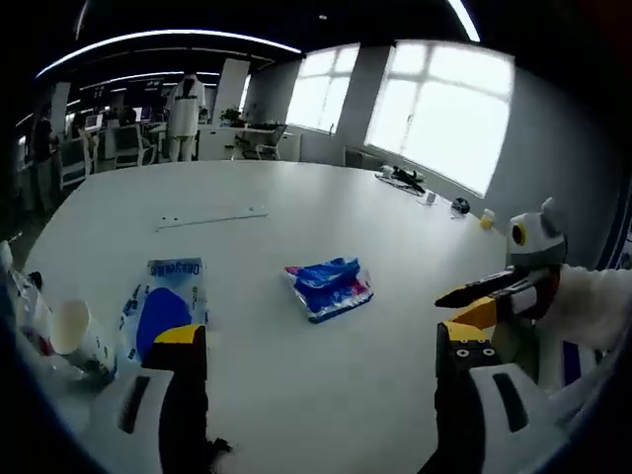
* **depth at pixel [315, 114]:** 344.4 cm
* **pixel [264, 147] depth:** 286.5 cm
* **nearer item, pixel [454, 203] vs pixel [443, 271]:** Pixel [443, 271]
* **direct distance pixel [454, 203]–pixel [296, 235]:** 136.0 cm
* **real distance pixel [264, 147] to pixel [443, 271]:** 302.3 cm
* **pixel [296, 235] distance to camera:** 46.6 cm
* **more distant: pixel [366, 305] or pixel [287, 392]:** Pixel [366, 305]
